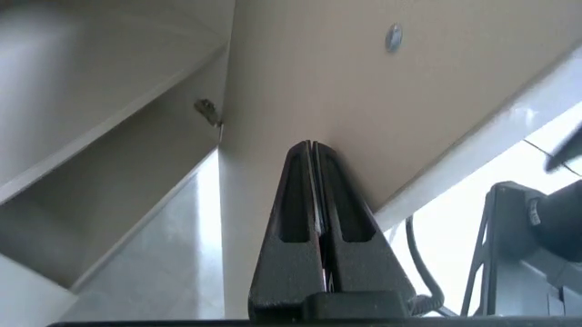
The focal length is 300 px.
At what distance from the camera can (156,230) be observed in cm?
61.1

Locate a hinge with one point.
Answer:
[208,111]

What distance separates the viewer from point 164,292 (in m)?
0.634

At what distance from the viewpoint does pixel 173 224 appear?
25.32 inches

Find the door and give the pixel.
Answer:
[436, 100]

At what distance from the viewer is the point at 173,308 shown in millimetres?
634
